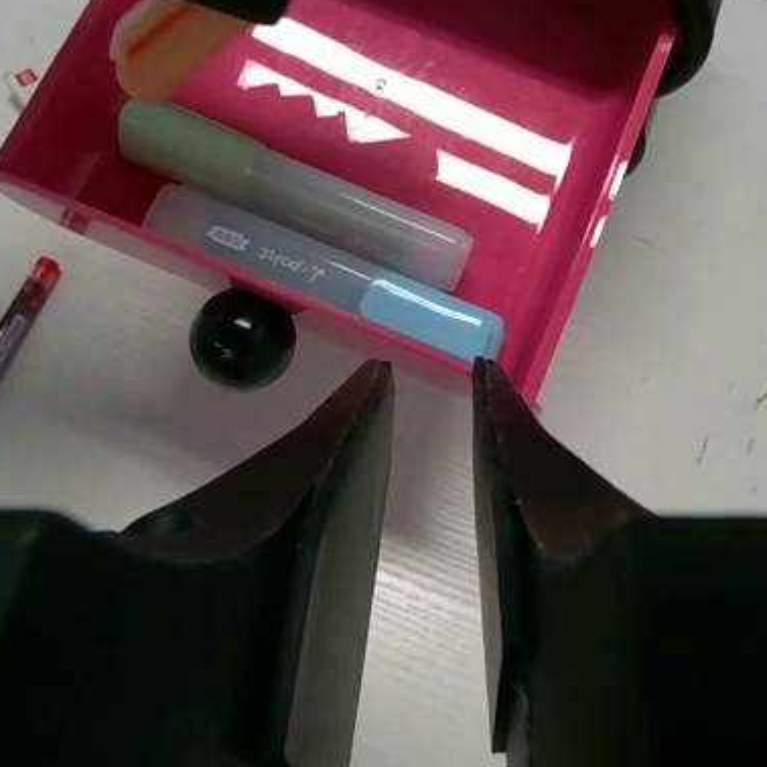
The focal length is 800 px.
### 7.9 centimeters forward along the gripper axis — would that still leave it short of the black knob located at x=242, y=331?
No

### If the end effector travels 5 centimeters straight along where it's pointed, does it stop short of the thin red pen?
Yes

### Lateral shift needed to align the end effector with the thin red pen? Measure in cm.
Roughly 18.7 centimeters left.

### The black knob located at x=242, y=331, relative to the gripper: left side or right side?
left

